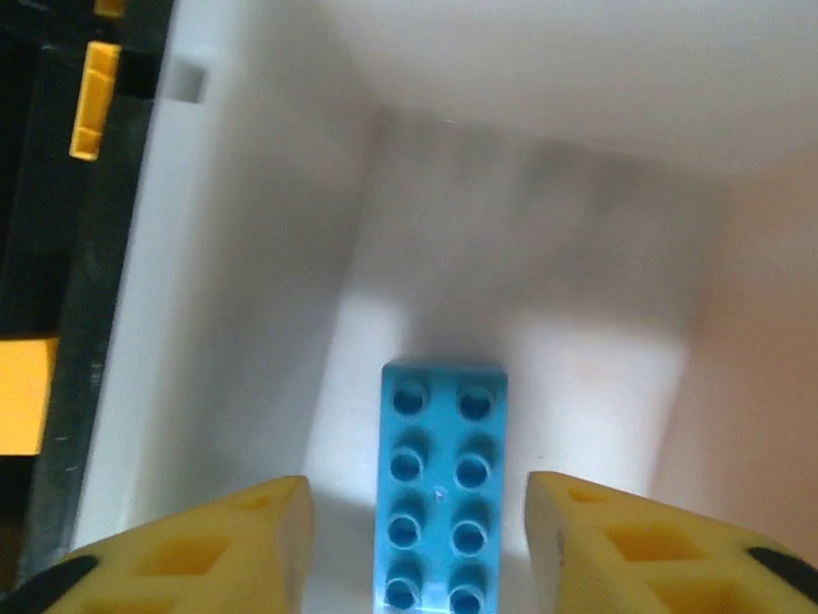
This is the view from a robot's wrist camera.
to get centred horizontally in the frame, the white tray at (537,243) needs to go left.
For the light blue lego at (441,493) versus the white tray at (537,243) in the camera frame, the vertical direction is down.
